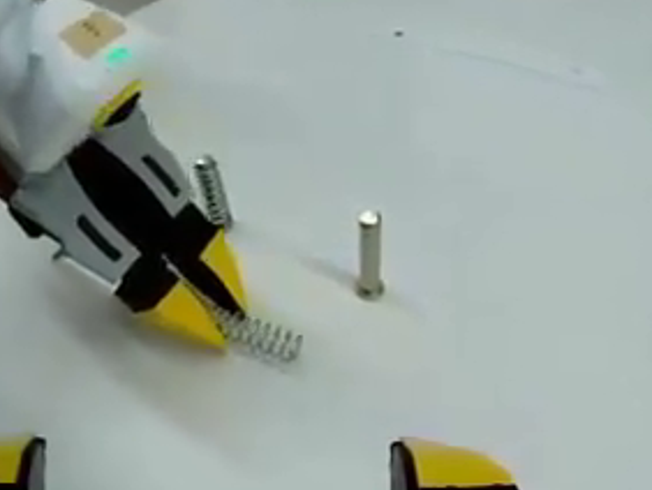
- Taking depth into account, what's the distance between the point at (551,47) and the point at (181,202)?
- Approx. 492 millimeters.
- If I'm looking through this camera, how far away is the point at (551,47)?
- Approx. 512 millimeters.
- Which of these two is further from the camera: the point at (583,442), the point at (597,130)?
- The point at (597,130).
- Depth of the point at (181,202) from the viewer?
- Approx. 239 millimeters.
- If you stretched a string from the point at (583,442) straight to the point at (3,123), how long would it be?
- Approx. 298 millimeters.
- Give me the range from the camera to the point at (3,123).
- Approx. 150 millimeters.
- Which of these two is further from the camera: the point at (123,109), the point at (33,248)?
- The point at (33,248).
